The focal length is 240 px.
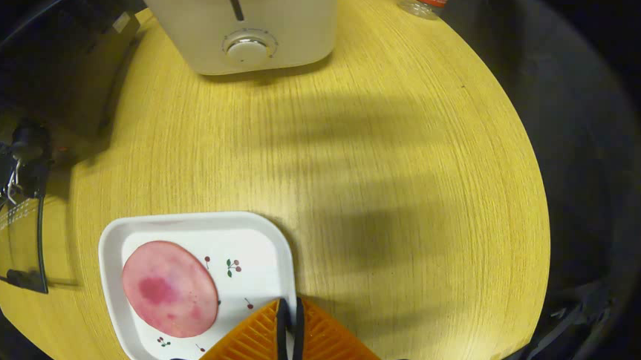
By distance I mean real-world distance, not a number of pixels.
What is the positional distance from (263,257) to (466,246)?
0.486ft

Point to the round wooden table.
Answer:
(409,194)

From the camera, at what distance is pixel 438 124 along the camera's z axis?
17.6 centimetres

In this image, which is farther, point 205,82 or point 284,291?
point 205,82

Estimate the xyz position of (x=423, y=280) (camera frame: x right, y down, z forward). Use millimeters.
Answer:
(73, 77, 141)

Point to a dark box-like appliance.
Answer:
[60,67]

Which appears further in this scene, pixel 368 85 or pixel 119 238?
pixel 368 85

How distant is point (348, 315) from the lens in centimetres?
13.2

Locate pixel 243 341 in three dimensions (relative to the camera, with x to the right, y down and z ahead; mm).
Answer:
(-33, 83, 80)

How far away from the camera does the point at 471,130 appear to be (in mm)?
178

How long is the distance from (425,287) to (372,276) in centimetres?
4.3

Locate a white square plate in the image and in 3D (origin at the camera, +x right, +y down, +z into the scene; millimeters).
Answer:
(252, 240), at (-42, 43, 140)

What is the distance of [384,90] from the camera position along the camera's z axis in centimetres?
18.2

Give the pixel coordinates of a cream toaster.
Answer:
(241,0)

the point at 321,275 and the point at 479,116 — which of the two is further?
the point at 479,116

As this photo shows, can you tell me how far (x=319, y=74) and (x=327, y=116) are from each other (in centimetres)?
5.0

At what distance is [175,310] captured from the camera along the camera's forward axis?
116mm

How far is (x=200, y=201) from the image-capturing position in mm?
148

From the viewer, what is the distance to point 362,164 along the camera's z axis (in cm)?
16.2

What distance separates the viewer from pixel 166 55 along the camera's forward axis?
0.192 m

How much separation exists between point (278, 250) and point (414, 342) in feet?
0.433
